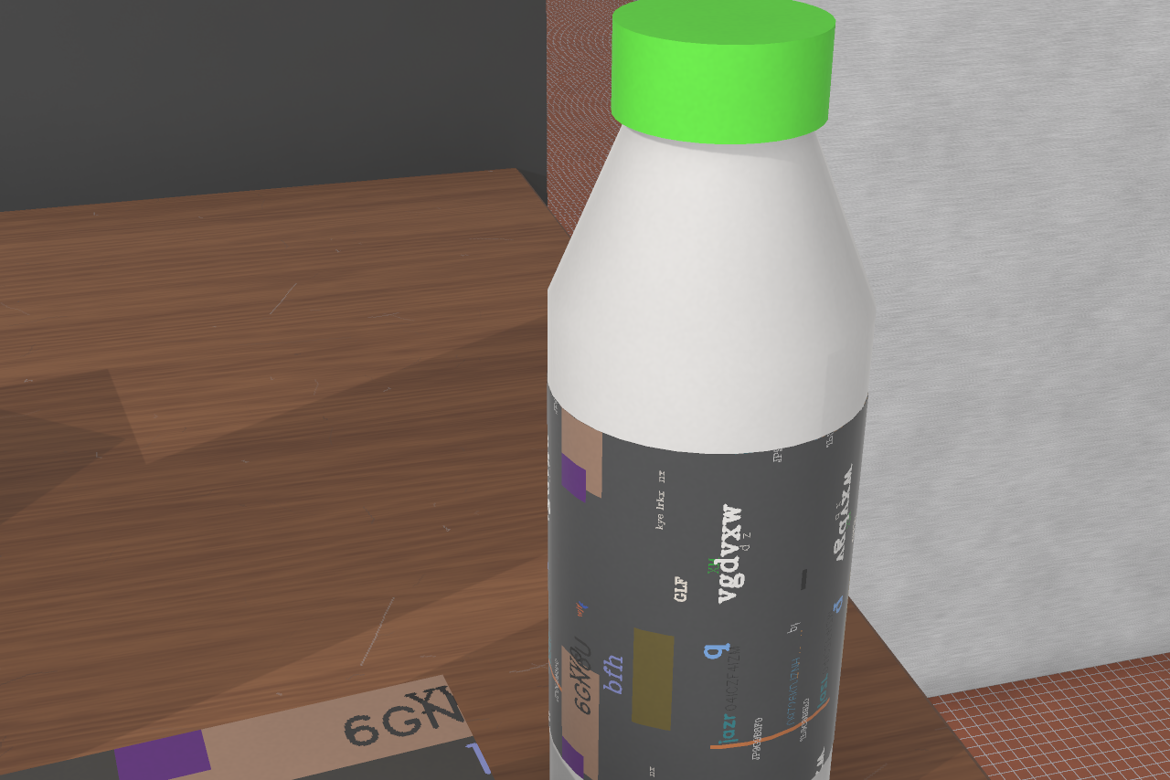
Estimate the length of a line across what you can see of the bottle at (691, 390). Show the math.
Actual span ≈ 4.6 cm
Opposite edges: (547, 390), (867, 390)
Span in the image = 867 - 547 = 320 px
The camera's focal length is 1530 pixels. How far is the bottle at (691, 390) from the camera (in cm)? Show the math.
Depth = focal length * actual span / span in the image = 1530 * 4.6 / 320 = 22.0 cm
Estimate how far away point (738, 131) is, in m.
0.20
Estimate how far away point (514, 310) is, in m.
0.45
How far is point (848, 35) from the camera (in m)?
1.15
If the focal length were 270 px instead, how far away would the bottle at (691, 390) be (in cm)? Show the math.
Depth = focal length * actual span / span in the image = 270 * 4.6 / 320 = 3.9 cm
